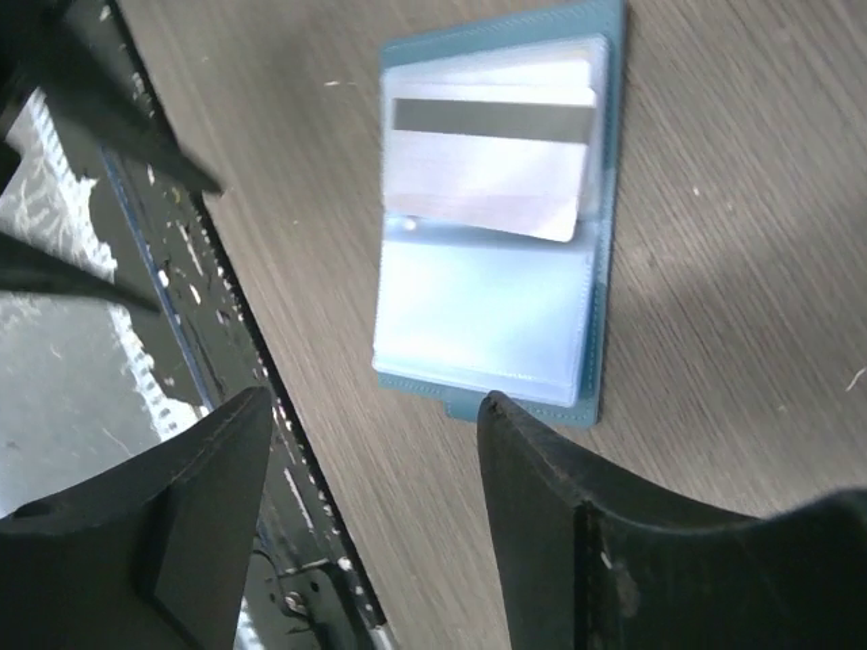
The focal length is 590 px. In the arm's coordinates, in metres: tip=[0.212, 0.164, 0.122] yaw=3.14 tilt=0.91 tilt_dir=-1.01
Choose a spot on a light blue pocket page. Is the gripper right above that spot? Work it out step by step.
Light blue pocket page: pixel (491, 297)
Where the gripper would land: (518, 348)
Offset right in the picture ~ -0.013 m
Offset up in the picture ~ 0.020 m
Picture right, in the arm's axes = (cos(yaw), sin(yaw)) = (cos(3.14), sin(3.14)) = (-1.000, 0.002)
Picture up, in the arm's axes = (-sin(yaw), cos(yaw)) = (-0.002, -1.000)
Move = offset right * picture right + offset up * picture up = -0.013 * (-1.000, 0.002) + 0.020 * (-0.002, -1.000) = (0.013, -0.020) m
Goal = tip + move = (0.212, 0.164) + (0.013, -0.020) = (0.225, 0.144) m
Distance to move = sqrt(0.013**2 + (-0.020)**2) = 0.024 m
Lined up (within 0.02 m)? 0.024 >= 0.02, so no
